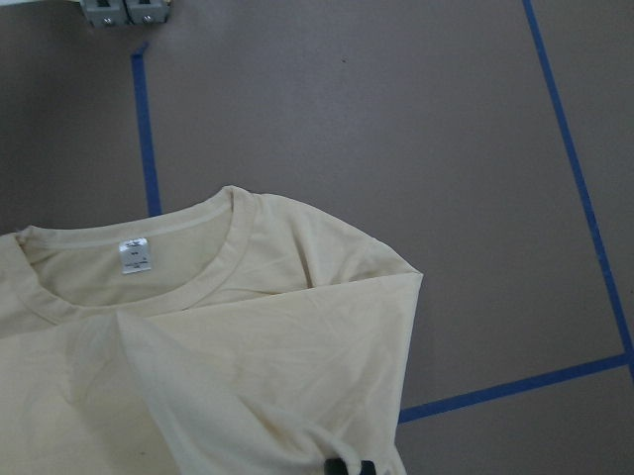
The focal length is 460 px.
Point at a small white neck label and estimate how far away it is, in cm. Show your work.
Position in the image: (133, 251)
Edge pixels: (132, 240), (137, 271)
Apparent size = sqrt((137 - 132)**2 + (271 - 240)**2) = 31 px
Physical size ~ 2.5 cm
Distance from the camera = focal length * physical size / apparent size = 460 * 2.5 / 31 = 37.1 cm
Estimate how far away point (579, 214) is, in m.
0.443
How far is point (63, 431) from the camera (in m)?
0.321
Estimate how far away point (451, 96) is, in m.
0.447
